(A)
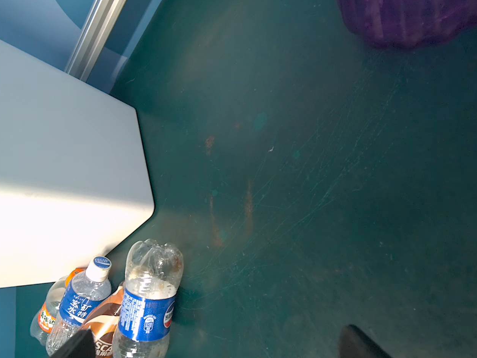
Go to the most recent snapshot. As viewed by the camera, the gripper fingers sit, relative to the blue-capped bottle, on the right.
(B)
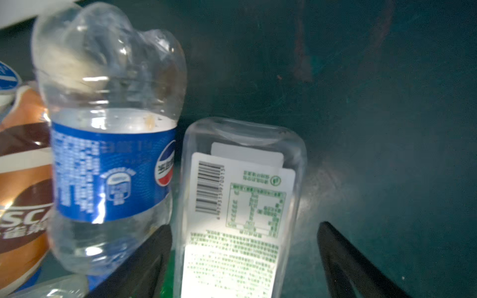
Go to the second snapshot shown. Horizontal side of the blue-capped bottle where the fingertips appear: right
